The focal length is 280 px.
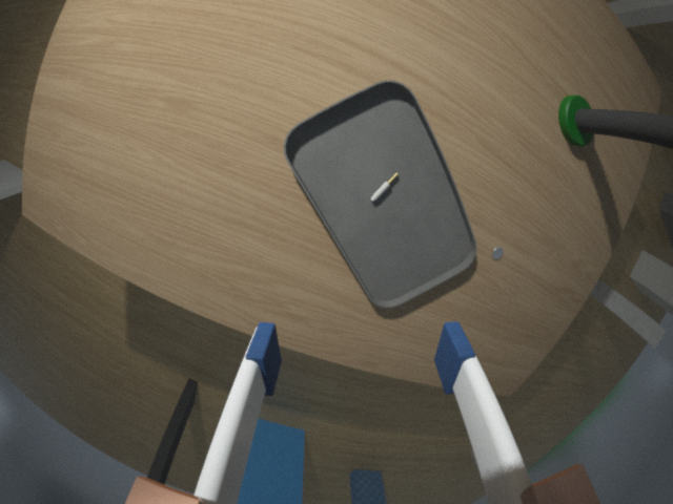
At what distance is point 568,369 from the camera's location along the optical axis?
64.40 inches

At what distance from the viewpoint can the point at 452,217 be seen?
0.370 m

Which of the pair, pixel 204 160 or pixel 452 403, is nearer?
pixel 204 160

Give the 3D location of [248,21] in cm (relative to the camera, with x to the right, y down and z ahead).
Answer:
(-11.4, -30.1, 25.8)

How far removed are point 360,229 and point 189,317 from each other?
1.215 m

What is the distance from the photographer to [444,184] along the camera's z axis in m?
0.351

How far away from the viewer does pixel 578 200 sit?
1.203 feet

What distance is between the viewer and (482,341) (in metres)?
0.471

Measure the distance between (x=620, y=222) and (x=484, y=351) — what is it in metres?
0.452

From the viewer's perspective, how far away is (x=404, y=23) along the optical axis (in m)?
0.267

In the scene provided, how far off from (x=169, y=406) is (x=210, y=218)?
1.973 meters

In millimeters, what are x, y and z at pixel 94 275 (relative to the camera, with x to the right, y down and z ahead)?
(-1362, 133, 1126)

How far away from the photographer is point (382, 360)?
0.470 m

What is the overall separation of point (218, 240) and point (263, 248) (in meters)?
0.068

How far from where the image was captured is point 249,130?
0.318 metres

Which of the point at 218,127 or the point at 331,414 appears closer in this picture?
the point at 218,127

